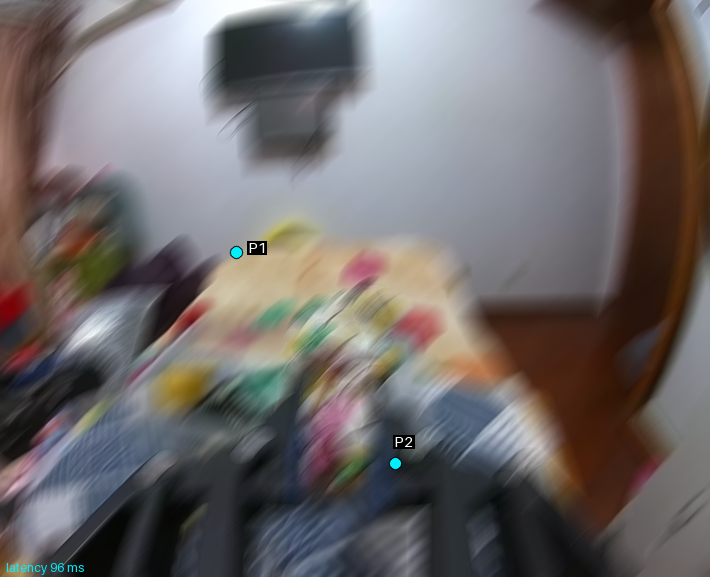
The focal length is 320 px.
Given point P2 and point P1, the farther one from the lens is point P1.
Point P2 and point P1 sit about 1.7 m from each other.
